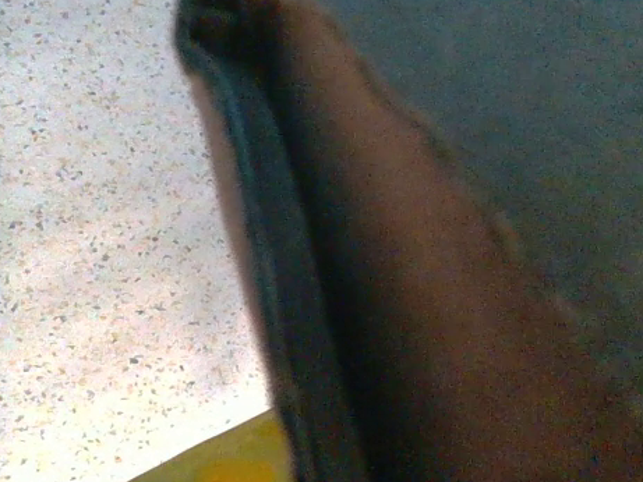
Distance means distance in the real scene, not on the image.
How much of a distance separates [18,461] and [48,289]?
0.08 m

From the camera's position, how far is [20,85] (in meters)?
0.26

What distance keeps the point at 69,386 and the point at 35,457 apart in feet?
0.12

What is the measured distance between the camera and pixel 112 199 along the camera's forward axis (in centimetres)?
28.7

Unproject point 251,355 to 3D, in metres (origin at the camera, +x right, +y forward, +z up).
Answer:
(-0.044, 0.345, -0.073)

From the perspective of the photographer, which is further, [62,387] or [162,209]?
[162,209]

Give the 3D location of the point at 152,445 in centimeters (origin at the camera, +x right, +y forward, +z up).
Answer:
(-9.4, 30.1, -11.4)

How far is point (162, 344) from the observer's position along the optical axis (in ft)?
1.00

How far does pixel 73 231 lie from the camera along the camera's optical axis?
0.27 m

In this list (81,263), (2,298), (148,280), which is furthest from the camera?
(148,280)

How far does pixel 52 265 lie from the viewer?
0.27 m

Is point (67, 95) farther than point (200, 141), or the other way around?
point (200, 141)

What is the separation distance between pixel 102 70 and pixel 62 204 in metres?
0.07

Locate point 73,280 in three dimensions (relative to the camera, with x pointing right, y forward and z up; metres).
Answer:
(-0.126, 0.274, -0.020)

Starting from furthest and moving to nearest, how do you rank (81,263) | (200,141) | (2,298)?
(200,141) → (81,263) → (2,298)

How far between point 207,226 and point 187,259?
23mm

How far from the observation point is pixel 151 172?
301 millimetres

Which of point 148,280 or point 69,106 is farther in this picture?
point 148,280

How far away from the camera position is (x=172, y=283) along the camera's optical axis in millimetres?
309

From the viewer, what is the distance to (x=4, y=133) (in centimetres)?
25.4

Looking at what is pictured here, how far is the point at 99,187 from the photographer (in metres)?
0.28

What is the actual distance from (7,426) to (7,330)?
45mm

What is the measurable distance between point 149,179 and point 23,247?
7.4 cm
